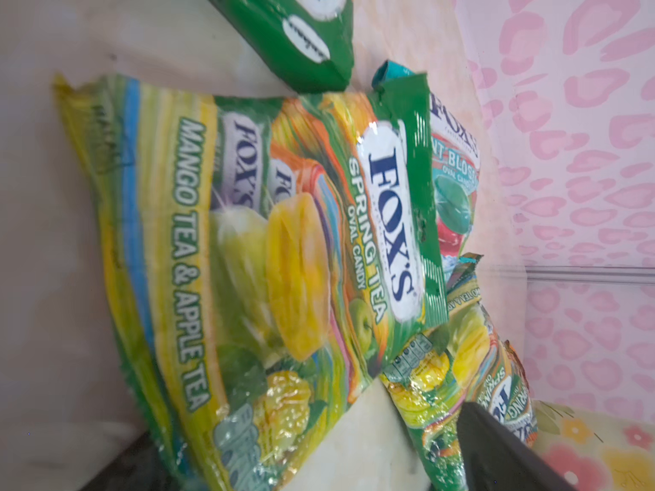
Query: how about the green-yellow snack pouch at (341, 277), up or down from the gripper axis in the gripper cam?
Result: up
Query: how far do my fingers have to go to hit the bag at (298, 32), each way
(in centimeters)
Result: left by 0.8 cm, up by 11.0 cm, forward by 7.4 cm
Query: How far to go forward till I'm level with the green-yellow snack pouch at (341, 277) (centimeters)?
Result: approximately 3.0 cm
